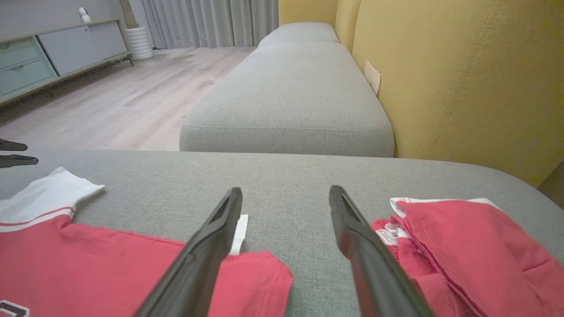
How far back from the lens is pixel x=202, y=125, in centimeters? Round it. I'd say 55 cm.
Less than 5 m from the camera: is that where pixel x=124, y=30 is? yep
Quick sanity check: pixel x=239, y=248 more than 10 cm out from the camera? yep
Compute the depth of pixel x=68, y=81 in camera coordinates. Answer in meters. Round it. Maybe 2.16 m.
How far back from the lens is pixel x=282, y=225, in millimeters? Approximately 236 mm.
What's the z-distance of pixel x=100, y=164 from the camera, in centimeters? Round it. Close to 36 cm.
